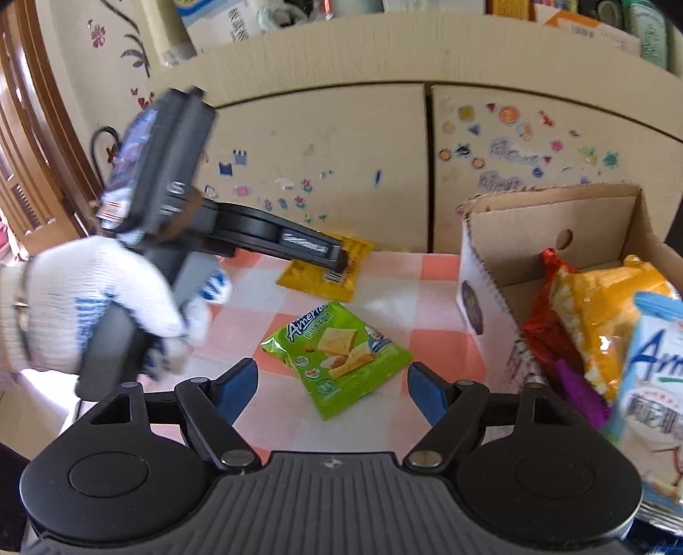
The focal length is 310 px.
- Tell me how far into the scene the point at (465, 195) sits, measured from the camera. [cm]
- It's roughly 24.5 cm from the lens.
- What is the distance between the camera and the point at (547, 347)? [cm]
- I'd say 14.0 cm.
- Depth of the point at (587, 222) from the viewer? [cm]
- 18.7 cm, roughly.
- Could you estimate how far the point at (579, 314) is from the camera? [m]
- It's 0.116 m away.
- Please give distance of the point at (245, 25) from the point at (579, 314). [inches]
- Straight line: 12.7 in.
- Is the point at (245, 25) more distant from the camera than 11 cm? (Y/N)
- Y
